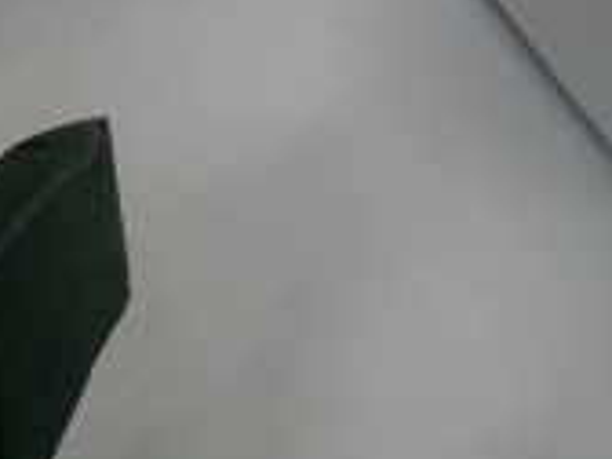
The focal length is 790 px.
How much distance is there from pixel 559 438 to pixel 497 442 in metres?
0.015

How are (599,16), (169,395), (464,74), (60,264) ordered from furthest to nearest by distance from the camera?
(464,74) > (599,16) > (169,395) > (60,264)

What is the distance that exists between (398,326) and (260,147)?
0.166 feet

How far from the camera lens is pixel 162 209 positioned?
168 mm

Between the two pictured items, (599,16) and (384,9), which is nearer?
(599,16)

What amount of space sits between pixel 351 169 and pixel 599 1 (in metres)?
0.068

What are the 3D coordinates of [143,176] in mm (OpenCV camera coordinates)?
(-35, -11, 170)

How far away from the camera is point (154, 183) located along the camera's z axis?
6.70 inches

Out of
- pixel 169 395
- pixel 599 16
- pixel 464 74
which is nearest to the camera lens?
pixel 169 395

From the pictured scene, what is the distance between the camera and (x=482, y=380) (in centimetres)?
17.1

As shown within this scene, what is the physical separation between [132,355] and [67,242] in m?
0.073

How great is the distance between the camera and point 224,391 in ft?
0.517

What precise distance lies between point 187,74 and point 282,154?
29 millimetres

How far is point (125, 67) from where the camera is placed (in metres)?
0.179

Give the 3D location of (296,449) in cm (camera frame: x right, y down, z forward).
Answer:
(-0.2, 4.3, 15.6)

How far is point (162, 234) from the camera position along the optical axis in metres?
0.166

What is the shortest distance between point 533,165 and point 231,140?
7.6 cm

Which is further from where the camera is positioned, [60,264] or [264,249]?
[264,249]

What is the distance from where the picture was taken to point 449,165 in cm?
18.9

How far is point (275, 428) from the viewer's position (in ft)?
0.515

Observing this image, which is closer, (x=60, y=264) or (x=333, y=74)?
(x=60, y=264)

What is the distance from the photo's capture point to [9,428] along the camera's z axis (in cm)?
7.6

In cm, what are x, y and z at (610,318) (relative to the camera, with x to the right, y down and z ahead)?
(7.2, 2.1, 18.4)
